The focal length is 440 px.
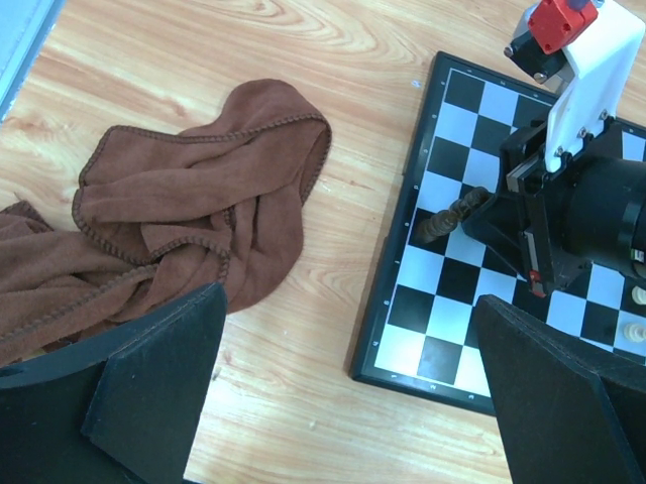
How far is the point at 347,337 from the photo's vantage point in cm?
33.8

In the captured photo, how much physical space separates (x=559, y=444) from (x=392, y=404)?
263mm

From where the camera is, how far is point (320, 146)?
13.57 inches

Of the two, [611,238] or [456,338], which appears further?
[456,338]

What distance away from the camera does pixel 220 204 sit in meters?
0.310

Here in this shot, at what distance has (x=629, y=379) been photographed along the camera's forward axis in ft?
0.235

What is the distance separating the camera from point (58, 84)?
1.134 ft

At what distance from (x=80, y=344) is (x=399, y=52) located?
0.359 m

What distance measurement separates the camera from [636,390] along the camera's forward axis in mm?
64

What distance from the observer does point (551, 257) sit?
0.232 metres

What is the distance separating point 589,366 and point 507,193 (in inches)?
7.35

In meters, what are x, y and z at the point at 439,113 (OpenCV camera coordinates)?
(0.097, -0.106, 0.355)

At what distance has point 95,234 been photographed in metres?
0.295

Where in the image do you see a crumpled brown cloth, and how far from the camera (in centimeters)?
(188, 212), 30.6 centimeters

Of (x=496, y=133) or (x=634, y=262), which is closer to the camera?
(x=634, y=262)

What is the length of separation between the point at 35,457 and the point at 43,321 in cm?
22.8

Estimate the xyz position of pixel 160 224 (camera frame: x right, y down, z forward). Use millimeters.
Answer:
(-112, -12, 309)

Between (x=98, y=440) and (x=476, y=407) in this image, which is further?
(x=476, y=407)
